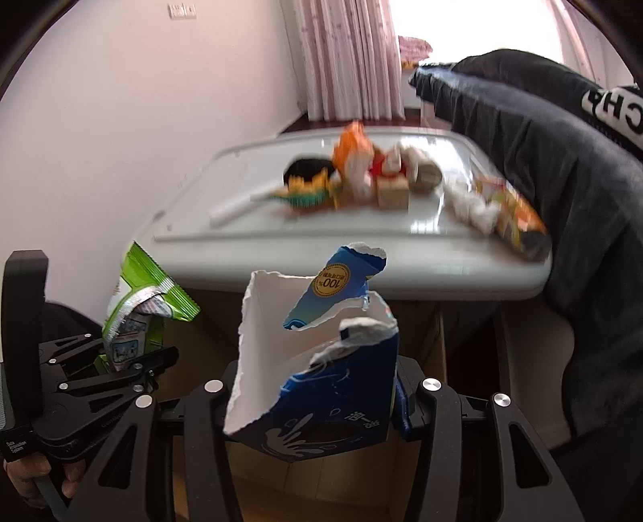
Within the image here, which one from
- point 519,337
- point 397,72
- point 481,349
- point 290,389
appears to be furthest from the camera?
point 397,72

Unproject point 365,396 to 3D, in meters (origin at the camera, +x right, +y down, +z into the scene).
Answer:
(0.012, 0.033, 0.064)

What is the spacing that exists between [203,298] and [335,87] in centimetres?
197.6

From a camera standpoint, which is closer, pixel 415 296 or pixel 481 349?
pixel 415 296

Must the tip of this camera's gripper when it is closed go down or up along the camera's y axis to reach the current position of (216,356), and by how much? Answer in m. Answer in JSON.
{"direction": "down", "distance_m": 0.113}

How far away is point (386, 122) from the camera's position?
5.526 feet

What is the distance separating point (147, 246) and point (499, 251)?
18.98 inches

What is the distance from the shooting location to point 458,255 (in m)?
0.217

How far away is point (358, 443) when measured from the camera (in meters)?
0.078

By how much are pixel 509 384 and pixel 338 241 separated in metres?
0.372

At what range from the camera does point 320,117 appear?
1.789 meters

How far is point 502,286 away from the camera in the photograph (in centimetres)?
18.6

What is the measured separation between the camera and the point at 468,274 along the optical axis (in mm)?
196

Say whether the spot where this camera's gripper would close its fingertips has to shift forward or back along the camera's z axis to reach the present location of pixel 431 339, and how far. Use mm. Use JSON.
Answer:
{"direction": "forward", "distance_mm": 112}

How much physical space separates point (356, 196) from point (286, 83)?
1.817 meters

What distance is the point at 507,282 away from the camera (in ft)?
0.606

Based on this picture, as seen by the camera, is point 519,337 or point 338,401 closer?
point 338,401

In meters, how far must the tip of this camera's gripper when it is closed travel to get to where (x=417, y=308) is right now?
0.158

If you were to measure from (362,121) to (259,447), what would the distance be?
216.5cm

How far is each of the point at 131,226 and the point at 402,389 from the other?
2.673 ft

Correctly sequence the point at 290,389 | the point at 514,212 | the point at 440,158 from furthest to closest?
1. the point at 440,158
2. the point at 514,212
3. the point at 290,389

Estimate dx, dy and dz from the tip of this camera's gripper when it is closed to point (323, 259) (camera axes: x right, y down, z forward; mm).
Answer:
(-2, -55, 106)

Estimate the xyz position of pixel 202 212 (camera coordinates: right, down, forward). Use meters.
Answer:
(-0.196, -0.108, 0.355)

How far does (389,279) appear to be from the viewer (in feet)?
0.687

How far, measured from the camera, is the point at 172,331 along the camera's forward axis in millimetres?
316

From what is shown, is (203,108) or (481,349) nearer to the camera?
(481,349)

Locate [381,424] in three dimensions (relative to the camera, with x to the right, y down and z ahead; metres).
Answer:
(0.020, 0.050, 0.073)
